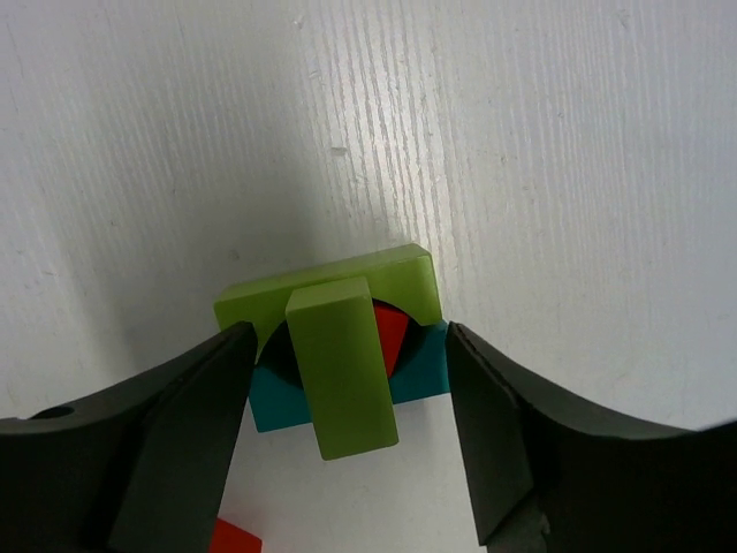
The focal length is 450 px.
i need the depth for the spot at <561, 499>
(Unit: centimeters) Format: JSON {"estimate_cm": 6.4}
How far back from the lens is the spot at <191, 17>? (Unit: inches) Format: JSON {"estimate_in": 6.0}
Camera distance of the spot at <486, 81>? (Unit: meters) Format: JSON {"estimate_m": 0.167}
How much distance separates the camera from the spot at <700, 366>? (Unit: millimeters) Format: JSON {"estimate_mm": 204}
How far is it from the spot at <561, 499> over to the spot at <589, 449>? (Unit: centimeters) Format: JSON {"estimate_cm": 1.3}
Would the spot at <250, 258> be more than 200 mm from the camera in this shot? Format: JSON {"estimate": false}
